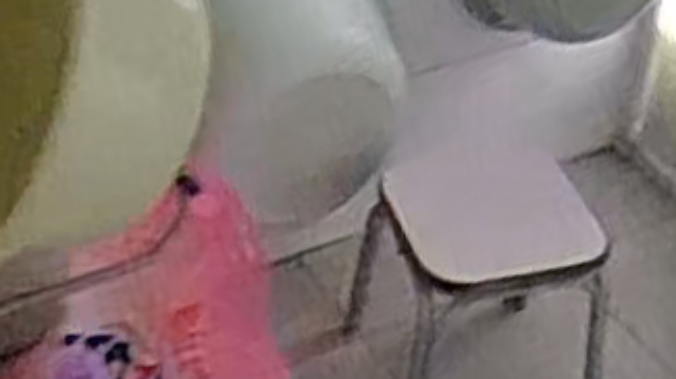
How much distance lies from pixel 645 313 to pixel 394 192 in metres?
0.37

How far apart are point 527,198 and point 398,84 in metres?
0.30

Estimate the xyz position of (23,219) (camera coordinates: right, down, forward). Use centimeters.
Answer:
(-23.8, 2.3, 105.4)

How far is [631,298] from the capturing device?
177.1cm

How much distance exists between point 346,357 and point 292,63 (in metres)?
0.36

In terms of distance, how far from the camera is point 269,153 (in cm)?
150.1

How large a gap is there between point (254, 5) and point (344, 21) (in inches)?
4.86

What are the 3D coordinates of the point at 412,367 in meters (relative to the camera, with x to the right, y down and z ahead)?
(0.084, 0.198, 1.545)

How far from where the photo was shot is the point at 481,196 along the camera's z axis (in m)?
1.75

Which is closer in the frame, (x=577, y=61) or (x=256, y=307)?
(x=256, y=307)

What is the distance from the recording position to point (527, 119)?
174.7 centimetres

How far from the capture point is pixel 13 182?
40.10 inches

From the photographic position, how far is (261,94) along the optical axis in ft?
4.76

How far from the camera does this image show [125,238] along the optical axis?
3.813ft

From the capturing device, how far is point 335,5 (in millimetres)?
1481

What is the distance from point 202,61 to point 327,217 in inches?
22.17

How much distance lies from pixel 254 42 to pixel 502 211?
49.7 centimetres

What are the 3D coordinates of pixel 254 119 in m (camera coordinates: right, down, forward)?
(-0.089, -0.074, 1.468)

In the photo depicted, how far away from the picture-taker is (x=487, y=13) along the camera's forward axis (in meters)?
1.64
